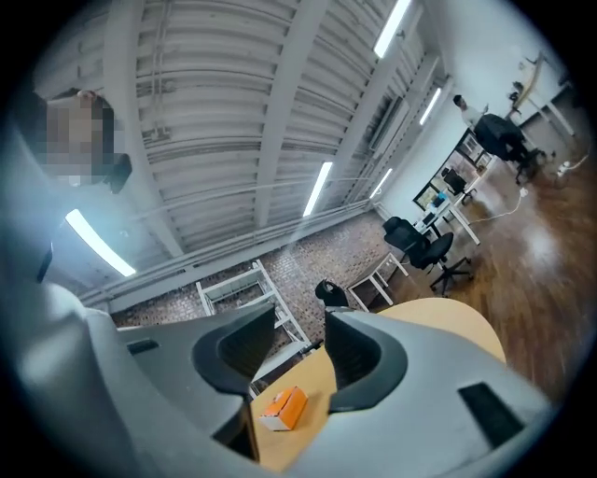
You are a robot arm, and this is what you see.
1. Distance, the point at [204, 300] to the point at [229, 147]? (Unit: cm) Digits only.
199.0
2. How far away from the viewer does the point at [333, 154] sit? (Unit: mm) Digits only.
2738
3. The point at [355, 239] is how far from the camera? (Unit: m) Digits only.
4.145
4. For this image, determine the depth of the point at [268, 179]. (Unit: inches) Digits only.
77.9
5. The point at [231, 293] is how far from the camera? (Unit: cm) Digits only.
224.1
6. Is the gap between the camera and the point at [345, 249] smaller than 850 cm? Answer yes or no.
yes
